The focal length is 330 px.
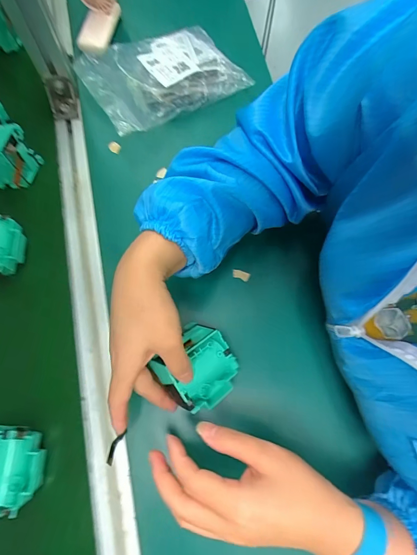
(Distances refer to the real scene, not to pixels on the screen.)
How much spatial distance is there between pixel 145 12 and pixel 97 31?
0.259m

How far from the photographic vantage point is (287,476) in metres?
0.253

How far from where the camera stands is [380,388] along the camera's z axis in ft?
0.890

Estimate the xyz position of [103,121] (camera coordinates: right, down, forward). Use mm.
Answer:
(-144, -215, 447)

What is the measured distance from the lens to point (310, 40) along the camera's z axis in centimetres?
28.0

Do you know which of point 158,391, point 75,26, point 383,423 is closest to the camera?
point 383,423

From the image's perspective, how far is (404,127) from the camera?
219 mm

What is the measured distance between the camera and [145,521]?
1.102 feet

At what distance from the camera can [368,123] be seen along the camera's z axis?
0.816 ft

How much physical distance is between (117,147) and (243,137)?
221 millimetres

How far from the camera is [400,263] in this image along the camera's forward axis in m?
0.235

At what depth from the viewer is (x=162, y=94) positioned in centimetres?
45.6

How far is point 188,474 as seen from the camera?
0.256 metres

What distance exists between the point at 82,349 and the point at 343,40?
397 millimetres

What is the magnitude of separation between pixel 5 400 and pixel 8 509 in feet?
0.377

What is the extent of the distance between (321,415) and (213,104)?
1.479 ft

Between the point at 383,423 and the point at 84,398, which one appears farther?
the point at 84,398

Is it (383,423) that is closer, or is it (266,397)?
(383,423)

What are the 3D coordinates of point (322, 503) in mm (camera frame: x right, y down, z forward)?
(87, 172, 247)

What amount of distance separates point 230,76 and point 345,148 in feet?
0.915

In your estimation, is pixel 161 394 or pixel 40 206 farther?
pixel 40 206

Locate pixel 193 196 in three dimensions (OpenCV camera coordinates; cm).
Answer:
(-1.4, -7.3, 29.5)

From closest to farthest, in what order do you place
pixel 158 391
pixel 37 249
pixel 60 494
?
pixel 158 391
pixel 60 494
pixel 37 249
